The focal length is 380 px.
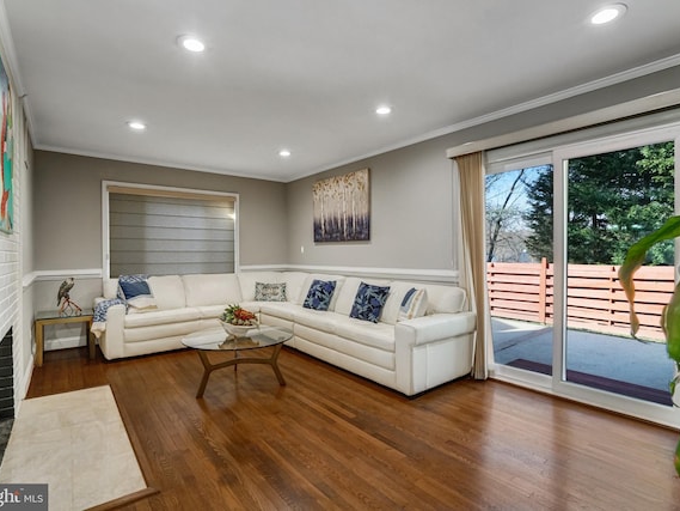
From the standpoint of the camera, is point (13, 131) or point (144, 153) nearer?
point (13, 131)

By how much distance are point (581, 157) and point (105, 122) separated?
440cm

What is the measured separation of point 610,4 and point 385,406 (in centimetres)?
294

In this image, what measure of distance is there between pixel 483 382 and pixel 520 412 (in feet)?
2.25

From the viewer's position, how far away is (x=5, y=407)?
2.81 m

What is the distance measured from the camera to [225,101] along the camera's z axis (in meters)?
3.29

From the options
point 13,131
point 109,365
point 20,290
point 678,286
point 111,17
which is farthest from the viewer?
point 109,365

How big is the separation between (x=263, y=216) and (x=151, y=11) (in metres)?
4.45

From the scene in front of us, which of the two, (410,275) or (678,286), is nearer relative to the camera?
(678,286)

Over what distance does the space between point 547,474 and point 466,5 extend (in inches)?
102

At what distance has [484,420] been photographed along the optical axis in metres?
2.77

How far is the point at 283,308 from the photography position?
5.03 meters

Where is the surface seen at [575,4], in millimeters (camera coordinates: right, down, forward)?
(1252, -1333, 1996)

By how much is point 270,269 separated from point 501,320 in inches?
159

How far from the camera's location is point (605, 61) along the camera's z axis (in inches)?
102

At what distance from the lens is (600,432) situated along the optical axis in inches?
101

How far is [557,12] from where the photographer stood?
81.4 inches

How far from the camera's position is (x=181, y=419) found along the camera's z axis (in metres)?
2.83

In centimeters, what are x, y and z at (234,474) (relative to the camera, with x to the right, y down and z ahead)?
(-58, 121, 213)

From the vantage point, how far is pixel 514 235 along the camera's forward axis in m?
3.60

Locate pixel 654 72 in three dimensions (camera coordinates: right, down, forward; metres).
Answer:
(2.21, -1.28, 2.63)

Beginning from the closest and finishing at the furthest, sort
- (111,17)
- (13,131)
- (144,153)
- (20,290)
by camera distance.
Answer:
(111,17) → (13,131) → (20,290) → (144,153)

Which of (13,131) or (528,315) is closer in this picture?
(13,131)
